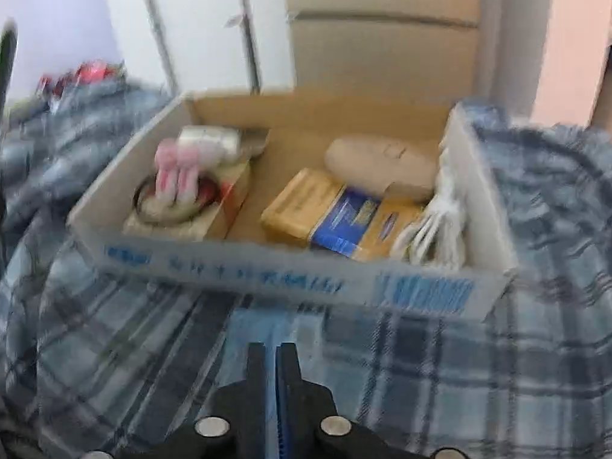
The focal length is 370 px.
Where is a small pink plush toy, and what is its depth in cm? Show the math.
Position in the image: (179, 163)
Edges: (190, 142), (190, 205)
Size in the image = 205 - 142 = 63 px
Physical size ≈ 3.9 cm
Depth = focal length · physical size / size in the image = 370 · 3.9 / 63 = 22.9 cm
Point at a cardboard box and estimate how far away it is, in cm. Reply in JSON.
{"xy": [303, 122], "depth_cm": 30.7}
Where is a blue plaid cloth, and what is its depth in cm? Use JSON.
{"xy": [525, 406], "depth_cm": 13.5}
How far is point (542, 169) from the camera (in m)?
0.231
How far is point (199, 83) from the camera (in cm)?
159.9
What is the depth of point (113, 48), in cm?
289.0
